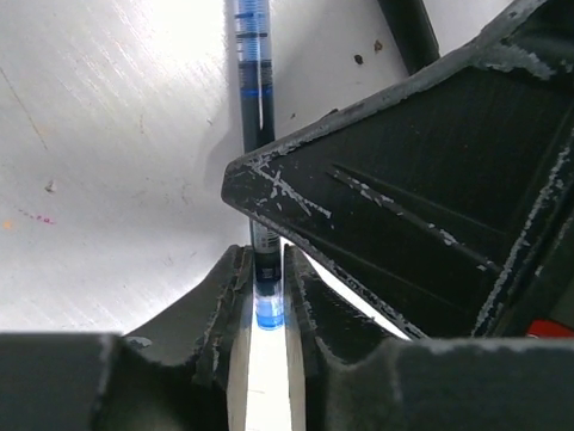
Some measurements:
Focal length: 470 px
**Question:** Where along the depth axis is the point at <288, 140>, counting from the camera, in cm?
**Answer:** 11.8 cm.

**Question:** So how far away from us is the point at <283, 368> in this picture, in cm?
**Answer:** 19.4 cm.

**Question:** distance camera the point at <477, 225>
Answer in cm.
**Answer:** 9.5 cm.

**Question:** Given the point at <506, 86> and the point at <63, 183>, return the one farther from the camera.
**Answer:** The point at <63, 183>.

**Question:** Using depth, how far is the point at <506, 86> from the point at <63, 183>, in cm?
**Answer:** 11.7 cm.

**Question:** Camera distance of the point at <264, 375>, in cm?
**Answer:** 19.2 cm.

